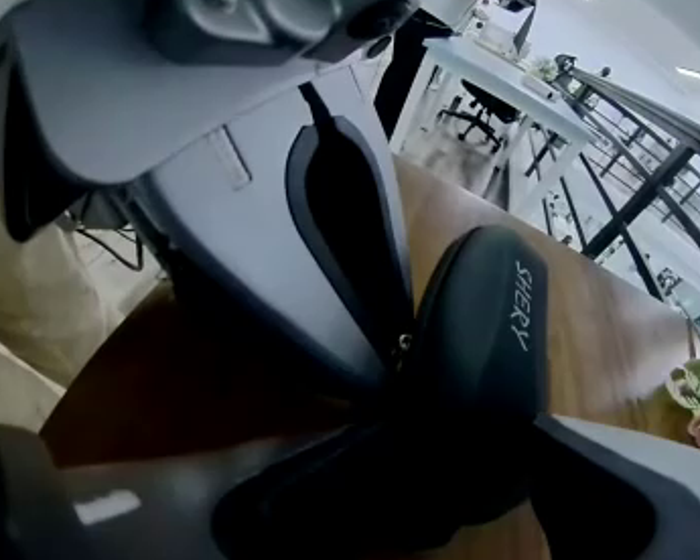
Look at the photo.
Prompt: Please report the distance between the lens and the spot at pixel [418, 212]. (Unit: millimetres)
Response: 243 mm.

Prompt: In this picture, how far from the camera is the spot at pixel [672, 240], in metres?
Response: 2.226 m.

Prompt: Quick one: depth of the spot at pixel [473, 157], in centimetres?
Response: 219.0 cm.

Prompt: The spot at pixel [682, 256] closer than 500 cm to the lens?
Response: Yes.

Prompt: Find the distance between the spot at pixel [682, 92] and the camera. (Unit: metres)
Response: 1.966 m.

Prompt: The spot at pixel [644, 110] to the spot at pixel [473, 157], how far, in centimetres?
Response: 154.6 cm.

